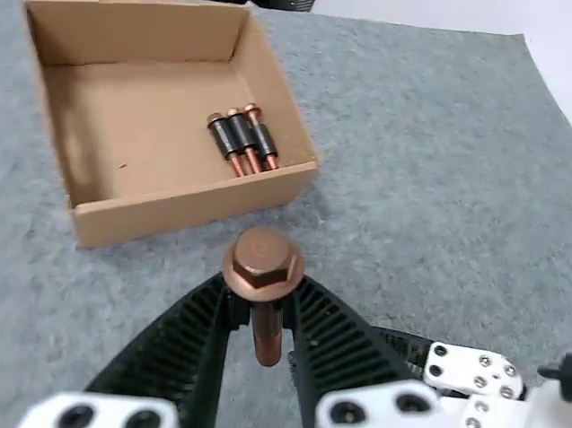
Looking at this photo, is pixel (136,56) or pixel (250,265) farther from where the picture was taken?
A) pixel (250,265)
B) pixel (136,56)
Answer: B
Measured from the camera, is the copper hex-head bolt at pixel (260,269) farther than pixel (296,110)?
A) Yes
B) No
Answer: B
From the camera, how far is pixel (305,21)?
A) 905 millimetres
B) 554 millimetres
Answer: B
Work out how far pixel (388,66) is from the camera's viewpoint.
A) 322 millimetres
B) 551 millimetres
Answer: B
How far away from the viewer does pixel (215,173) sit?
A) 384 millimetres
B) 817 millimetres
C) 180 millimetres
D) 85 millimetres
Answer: A
